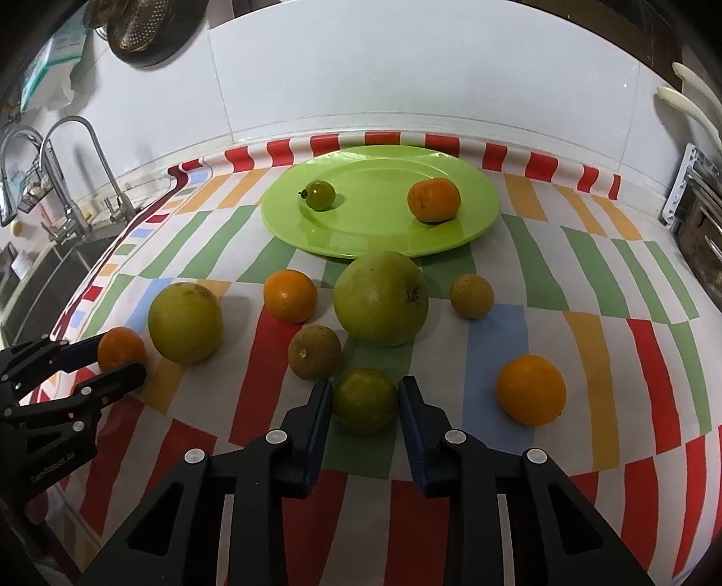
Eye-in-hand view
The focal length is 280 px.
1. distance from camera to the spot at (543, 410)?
4.0 inches
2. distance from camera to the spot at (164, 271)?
8.5 inches
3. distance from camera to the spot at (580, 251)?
7.6 inches
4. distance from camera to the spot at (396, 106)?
10.8 inches
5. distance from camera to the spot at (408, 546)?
3.4 inches
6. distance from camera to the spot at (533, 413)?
4.0 inches
